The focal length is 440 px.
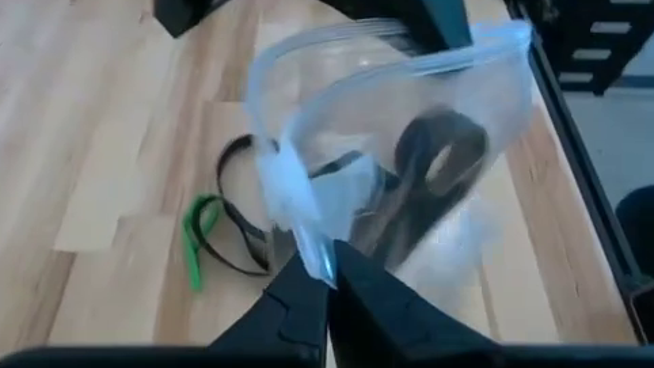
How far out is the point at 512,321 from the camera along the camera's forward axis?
304mm

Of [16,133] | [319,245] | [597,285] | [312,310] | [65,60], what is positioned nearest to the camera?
[312,310]

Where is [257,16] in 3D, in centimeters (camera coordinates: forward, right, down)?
(47.8, -7.7, -18.3)

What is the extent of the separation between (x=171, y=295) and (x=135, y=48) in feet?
0.903

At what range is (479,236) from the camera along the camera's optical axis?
339mm

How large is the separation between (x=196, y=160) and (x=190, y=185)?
25 millimetres

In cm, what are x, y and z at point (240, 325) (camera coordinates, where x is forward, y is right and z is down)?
(6.3, -1.3, 2.1)

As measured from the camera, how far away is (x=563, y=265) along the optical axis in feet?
1.083

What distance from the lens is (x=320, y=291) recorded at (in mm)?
76

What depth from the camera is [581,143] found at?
1.316 ft

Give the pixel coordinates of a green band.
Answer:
(191,262)

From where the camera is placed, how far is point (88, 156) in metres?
0.357

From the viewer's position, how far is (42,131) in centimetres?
36.9

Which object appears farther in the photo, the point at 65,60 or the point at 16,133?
the point at 65,60

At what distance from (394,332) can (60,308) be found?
29.9cm

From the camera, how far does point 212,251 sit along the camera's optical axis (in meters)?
0.313

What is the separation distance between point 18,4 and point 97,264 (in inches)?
14.17

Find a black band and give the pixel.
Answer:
(239, 211)

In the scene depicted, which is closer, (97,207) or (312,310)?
(312,310)
